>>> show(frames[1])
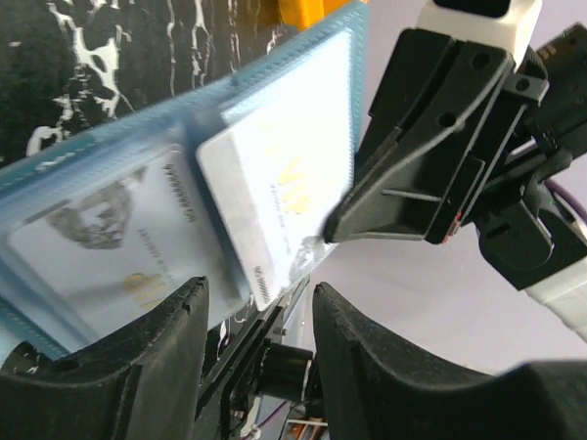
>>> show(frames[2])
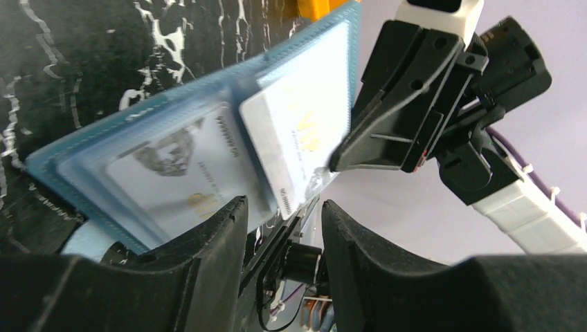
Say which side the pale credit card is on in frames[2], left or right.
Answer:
left
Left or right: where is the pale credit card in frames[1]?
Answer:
left
